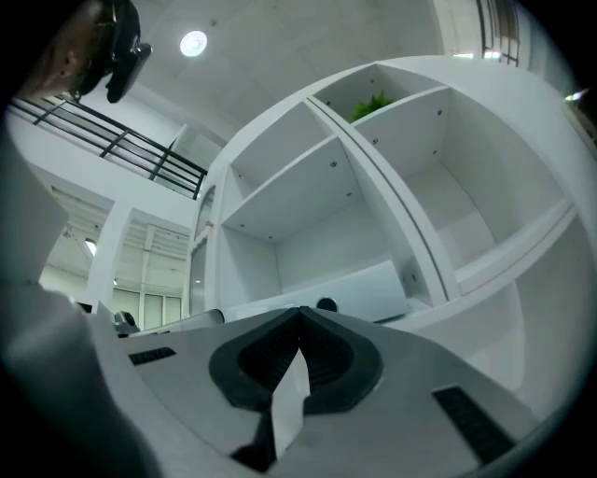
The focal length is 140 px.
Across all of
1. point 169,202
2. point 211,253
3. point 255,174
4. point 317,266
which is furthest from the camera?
point 169,202

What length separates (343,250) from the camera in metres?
0.40

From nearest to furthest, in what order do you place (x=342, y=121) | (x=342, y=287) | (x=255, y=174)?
1. (x=342, y=287)
2. (x=342, y=121)
3. (x=255, y=174)

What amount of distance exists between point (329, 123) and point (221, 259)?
42.6cm

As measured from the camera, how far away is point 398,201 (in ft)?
0.48

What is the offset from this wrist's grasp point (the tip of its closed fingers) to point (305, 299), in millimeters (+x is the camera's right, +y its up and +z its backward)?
(15, -28, -68)

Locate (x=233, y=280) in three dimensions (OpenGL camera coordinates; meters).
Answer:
(-0.179, -0.119, -0.355)

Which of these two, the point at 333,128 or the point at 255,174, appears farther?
the point at 255,174

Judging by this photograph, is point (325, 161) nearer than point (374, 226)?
Yes

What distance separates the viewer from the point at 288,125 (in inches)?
17.62

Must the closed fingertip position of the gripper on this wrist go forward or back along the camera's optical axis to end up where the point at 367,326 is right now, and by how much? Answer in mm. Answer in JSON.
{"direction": "back", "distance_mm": 35}

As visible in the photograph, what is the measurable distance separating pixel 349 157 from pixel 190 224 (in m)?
1.91

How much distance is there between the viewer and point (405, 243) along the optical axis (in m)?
0.15

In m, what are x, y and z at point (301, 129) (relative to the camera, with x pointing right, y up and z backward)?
(0.010, 0.416, -0.466)

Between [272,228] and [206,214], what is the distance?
0.969 feet

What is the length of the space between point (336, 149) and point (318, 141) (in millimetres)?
332

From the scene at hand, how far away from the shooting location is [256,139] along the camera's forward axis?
1.553ft

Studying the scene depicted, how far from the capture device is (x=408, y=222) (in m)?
0.14

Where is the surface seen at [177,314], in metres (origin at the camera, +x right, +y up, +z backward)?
(-4.987, -3.172, -4.275)

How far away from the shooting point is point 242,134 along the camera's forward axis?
5.046 ft

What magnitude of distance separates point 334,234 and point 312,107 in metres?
0.39

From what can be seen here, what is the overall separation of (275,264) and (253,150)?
470 millimetres

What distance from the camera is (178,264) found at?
8.267 ft

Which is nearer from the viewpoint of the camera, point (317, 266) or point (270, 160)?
point (317, 266)

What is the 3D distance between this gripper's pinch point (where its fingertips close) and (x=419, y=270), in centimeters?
14.0

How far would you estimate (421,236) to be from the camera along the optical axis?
12.7cm

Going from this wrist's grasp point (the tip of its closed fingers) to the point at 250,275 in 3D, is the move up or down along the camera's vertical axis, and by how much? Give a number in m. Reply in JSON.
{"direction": "down", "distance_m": 0.066}
